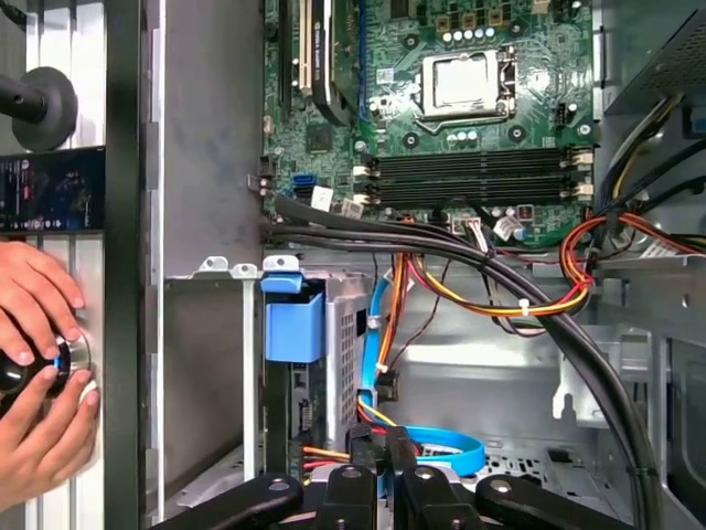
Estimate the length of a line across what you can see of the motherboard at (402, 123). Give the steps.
Actual size ~ 24.4 cm
Edge pixels: (264, 123), (595, 123)
Apparent size = 595 - 264 = 331 px
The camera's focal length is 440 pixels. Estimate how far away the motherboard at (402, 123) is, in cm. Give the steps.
Distance = focal length * actual size / apparent size = 440 * 24.4 / 331 = 32.4 cm
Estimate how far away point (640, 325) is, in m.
0.224
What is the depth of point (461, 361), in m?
0.332
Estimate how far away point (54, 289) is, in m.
0.401
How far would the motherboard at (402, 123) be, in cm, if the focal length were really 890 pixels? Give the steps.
Distance = focal length * actual size / apparent size = 890 * 24.4 / 331 = 65.6 cm
